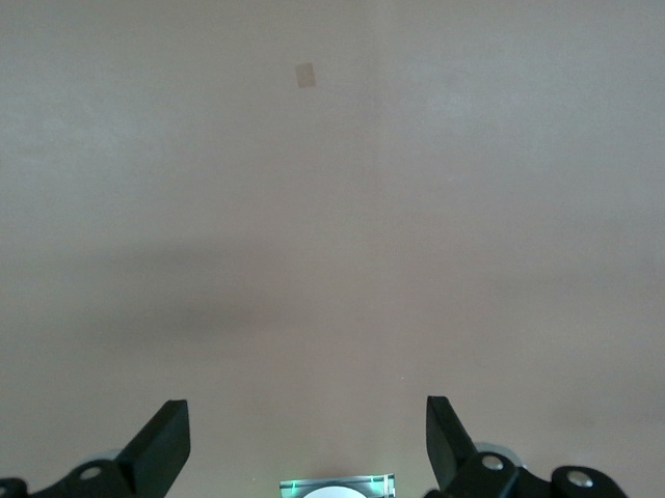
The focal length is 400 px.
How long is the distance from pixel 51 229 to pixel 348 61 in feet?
1.554

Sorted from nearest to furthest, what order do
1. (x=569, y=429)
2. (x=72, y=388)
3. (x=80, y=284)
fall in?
1. (x=80, y=284)
2. (x=72, y=388)
3. (x=569, y=429)

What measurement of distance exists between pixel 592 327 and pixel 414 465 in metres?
0.369

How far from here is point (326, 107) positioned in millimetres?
536

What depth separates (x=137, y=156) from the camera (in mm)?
543

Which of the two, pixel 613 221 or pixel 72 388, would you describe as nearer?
pixel 613 221

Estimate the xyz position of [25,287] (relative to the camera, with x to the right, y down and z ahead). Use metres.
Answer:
(-0.454, 0.050, 0.584)

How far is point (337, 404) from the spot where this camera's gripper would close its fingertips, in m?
0.517

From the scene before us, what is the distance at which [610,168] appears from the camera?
567 millimetres

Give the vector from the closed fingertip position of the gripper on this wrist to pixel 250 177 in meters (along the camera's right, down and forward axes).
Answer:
(-0.107, -0.167, 0.391)

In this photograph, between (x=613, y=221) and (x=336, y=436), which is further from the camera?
(x=336, y=436)

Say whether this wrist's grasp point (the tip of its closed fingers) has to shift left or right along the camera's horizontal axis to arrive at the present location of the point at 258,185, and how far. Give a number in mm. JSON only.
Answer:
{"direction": "left", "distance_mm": 97}

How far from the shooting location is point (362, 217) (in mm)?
574

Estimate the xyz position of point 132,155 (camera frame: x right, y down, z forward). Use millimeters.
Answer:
(-276, -134, 543)

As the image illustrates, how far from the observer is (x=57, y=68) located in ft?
1.686

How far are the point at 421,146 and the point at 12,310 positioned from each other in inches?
25.22

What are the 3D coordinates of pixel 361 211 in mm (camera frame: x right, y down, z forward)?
(36, -60, 571)

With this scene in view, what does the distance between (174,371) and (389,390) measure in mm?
340

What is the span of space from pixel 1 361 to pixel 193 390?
292 mm

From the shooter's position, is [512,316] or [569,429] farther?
[569,429]

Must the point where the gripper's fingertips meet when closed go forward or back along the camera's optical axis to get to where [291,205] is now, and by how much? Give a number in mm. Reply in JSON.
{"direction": "forward", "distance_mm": 402}

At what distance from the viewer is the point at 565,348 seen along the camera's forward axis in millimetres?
636

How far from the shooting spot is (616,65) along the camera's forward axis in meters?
0.534

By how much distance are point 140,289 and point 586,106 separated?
26.81 inches

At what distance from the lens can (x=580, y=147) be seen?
0.559 meters

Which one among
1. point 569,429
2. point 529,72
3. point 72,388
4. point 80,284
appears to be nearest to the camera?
point 529,72

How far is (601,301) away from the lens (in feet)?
2.026
